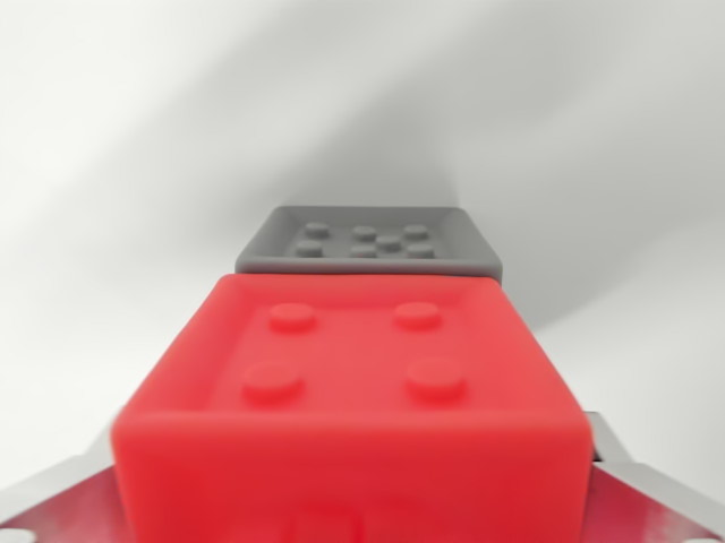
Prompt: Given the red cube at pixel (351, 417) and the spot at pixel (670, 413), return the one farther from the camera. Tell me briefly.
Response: The farther one is the spot at pixel (670, 413).

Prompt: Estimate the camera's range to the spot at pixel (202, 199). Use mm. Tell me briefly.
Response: Depth: 164 mm.

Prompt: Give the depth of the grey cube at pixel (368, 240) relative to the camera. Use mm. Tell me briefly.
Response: I'd estimate 140 mm.

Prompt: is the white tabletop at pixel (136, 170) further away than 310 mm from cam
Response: no

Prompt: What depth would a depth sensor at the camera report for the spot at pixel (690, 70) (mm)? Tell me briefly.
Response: It's roughly 153 mm from the lens.

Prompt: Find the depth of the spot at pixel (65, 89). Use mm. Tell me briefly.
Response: 155 mm or so.

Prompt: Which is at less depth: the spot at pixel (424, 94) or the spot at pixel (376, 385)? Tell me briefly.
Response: The spot at pixel (376, 385) is closest.

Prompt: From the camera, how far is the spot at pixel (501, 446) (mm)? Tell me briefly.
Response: The camera is 65 mm from the spot at pixel (501, 446).

